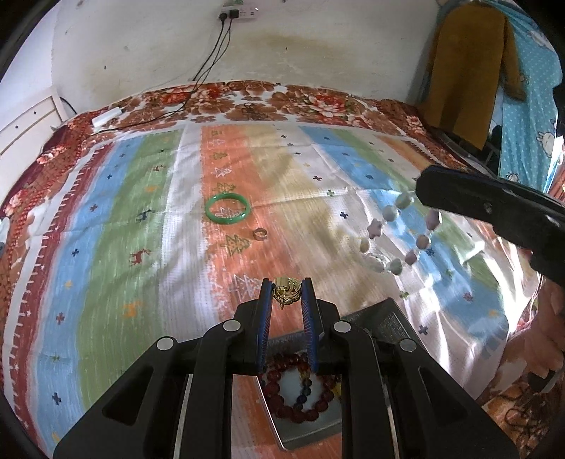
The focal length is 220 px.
closer one (the spot at pixel x=169, y=228, the spot at pixel x=313, y=72) = The spot at pixel x=169, y=228
closer one (the spot at pixel x=371, y=124, the spot at pixel x=307, y=192) = The spot at pixel x=307, y=192
closer one (the spot at pixel x=144, y=91, the spot at pixel x=223, y=213) = The spot at pixel x=223, y=213
the spot at pixel x=371, y=124 ↔ the spot at pixel x=144, y=91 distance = 43 inches
line length the spot at pixel x=223, y=213 to the spot at pixel x=313, y=72 = 38 inches
